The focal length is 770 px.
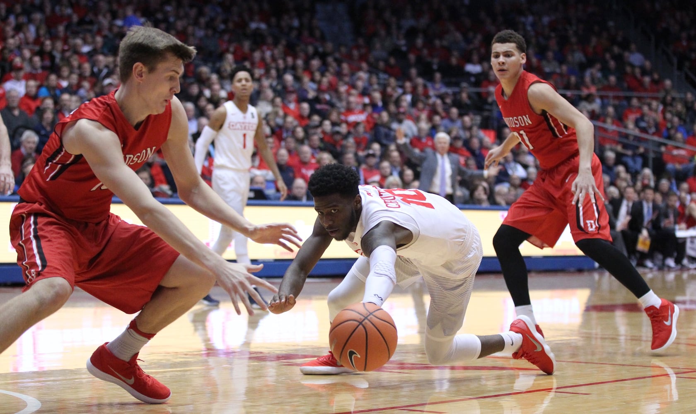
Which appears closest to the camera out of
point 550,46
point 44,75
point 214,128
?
point 214,128

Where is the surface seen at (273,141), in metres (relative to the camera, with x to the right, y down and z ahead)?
(-1.25, -1.10, 12.97)

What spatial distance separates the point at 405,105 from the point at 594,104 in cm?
557

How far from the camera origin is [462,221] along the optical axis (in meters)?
4.07

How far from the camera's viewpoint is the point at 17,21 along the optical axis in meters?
13.2

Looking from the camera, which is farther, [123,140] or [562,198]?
[562,198]

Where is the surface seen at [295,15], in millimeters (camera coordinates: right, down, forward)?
(-1251, -4565, 18500)

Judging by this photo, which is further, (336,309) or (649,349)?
(649,349)

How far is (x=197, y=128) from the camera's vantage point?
12211 millimetres

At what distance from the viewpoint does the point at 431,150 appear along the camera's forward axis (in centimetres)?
1224

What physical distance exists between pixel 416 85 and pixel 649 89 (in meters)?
7.33

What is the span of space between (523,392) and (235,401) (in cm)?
136

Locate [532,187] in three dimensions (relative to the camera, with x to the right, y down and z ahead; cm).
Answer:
(128, -14, 536)

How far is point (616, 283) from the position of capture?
11516mm

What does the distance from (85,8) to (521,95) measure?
38.5 ft

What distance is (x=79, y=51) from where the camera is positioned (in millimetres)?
12789

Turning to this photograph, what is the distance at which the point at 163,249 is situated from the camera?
3658mm

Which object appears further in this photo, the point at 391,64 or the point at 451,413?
the point at 391,64

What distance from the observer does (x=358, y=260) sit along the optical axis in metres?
4.49

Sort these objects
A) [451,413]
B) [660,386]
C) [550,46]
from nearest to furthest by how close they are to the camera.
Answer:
[451,413] < [660,386] < [550,46]

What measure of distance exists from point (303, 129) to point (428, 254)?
10.1 meters

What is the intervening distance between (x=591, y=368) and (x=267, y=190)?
8381 millimetres

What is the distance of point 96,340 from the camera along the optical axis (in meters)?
5.52
